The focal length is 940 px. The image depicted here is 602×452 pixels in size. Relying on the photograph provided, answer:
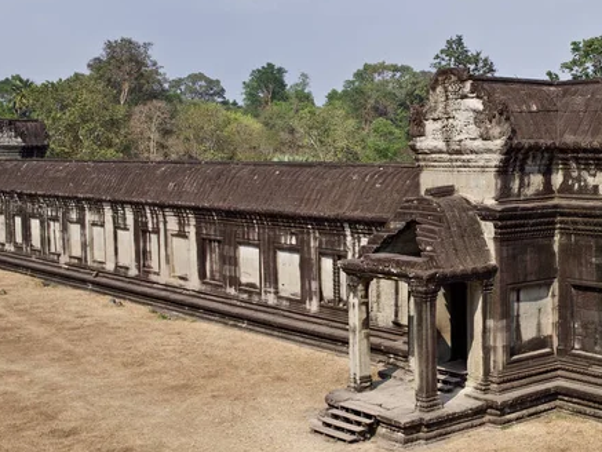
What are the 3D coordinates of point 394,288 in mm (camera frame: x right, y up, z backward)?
(1961, -1312, -19562)

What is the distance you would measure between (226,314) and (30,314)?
6391 millimetres

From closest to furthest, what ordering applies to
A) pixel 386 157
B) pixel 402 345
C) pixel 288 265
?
pixel 402 345, pixel 288 265, pixel 386 157

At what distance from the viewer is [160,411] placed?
17.3 meters

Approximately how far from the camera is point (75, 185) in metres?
31.9

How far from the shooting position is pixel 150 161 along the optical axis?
29.3 metres

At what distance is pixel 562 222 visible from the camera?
1679cm

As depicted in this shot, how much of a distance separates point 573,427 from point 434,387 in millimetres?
2475

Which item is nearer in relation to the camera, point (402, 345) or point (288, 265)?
point (402, 345)

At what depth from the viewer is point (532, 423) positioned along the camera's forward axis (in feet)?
51.8

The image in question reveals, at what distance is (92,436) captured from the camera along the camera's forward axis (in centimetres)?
1594

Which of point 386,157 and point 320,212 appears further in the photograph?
point 386,157

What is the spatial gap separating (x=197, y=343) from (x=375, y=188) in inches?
230

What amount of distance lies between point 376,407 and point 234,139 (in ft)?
157

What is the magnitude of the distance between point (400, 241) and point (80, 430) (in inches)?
254

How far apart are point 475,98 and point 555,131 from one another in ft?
5.97

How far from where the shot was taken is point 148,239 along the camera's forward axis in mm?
27912

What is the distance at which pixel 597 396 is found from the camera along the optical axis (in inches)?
622

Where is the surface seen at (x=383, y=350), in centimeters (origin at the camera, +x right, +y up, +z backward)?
(171, -258, -1937)

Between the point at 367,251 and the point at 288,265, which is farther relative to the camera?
the point at 288,265

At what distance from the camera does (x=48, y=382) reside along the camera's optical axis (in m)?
19.5

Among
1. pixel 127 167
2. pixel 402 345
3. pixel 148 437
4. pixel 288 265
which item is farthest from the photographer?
pixel 127 167

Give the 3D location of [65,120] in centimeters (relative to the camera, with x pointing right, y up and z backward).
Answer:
(-1345, 602, -5409)
